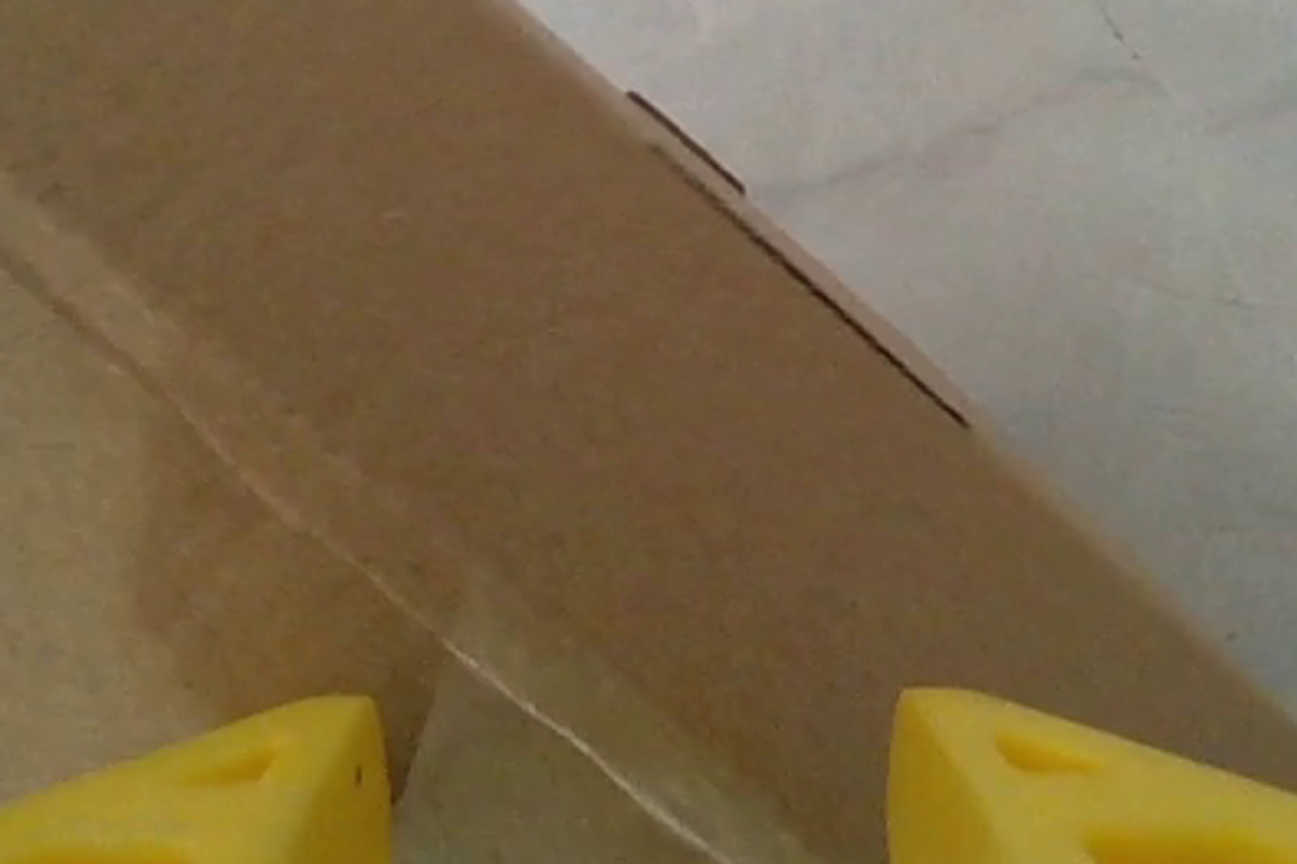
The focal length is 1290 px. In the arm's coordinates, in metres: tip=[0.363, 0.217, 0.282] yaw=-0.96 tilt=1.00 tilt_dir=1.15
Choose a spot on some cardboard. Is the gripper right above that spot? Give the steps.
Cardboard: pixel (142, 441)
Where the gripper would land: (760, 757)
Offset right in the picture ≈ -0.031 m
Offset up in the picture ≈ 0.024 m
Picture right, in the arm's axes = (cos(yaw), sin(yaw)) = (cos(-0.96), sin(-0.96)) = (0.574, -0.819)
Picture up, in the arm's axes = (-sin(yaw), cos(yaw)) = (0.819, 0.574)
Move = offset right * picture right + offset up * picture up = -0.031 * (0.574, -0.819) + 0.024 * (0.819, 0.574) = (0.002, 0.039) m
Goal = tip + move = (0.363, 0.217) + (0.002, 0.039) = (0.365, 0.256) m
Distance to move = sqrt(0.002^2 + 0.039^2) = 0.039 m
Lined up (within 0.02 m)? 0.039 >= 0.02, so no
